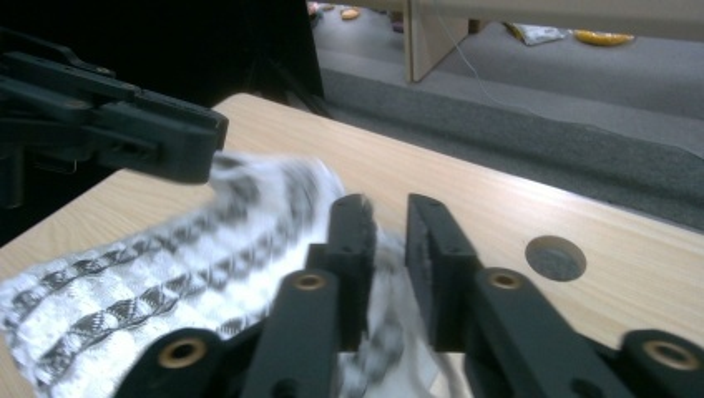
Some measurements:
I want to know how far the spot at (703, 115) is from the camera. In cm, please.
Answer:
I'd estimate 132 centimetres.
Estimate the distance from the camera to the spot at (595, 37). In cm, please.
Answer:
I'd estimate 175 centimetres.
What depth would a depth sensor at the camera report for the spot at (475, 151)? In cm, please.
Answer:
About 138 centimetres.
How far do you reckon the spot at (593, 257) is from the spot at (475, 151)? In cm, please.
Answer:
Roughly 112 centimetres.
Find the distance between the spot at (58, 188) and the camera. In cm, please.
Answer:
The camera is 89 centimetres from the spot at (58, 188).
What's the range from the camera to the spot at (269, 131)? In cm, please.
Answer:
I'd estimate 53 centimetres.
